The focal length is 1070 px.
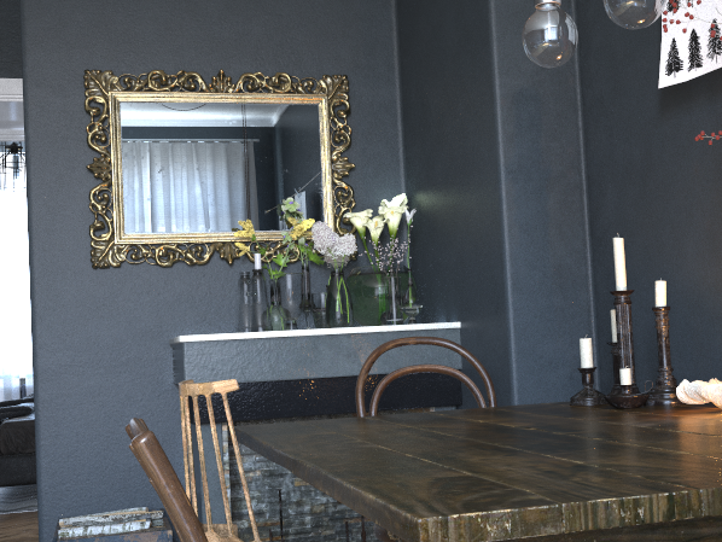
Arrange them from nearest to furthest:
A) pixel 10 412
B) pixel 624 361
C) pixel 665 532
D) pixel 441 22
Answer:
pixel 665 532 → pixel 624 361 → pixel 441 22 → pixel 10 412

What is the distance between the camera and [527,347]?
11.2ft

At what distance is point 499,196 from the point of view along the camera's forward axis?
3442 millimetres

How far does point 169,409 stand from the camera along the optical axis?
166 inches

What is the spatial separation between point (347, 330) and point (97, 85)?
55.7 inches

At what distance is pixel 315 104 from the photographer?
4421 millimetres

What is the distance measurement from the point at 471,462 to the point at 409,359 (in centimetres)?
232

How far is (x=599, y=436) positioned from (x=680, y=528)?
0.48 metres

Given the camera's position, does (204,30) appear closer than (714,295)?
No

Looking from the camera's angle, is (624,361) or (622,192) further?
(622,192)

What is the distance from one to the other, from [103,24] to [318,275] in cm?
129

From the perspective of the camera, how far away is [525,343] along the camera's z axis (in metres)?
3.40

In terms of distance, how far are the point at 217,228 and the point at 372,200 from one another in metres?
0.65

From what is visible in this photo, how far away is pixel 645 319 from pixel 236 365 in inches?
54.8

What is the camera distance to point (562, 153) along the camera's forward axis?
3.48 m

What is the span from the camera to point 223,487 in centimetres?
197

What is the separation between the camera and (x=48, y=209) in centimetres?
417

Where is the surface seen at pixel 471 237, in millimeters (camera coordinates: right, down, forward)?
(386, -118, 3716)

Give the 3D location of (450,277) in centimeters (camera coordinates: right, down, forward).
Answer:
(33, 2, 395)

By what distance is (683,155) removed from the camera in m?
2.89

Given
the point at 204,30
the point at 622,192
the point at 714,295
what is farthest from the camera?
the point at 204,30

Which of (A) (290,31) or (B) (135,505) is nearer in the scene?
(B) (135,505)

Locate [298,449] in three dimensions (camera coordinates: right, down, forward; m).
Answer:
(-0.11, 0.31, 1.87)
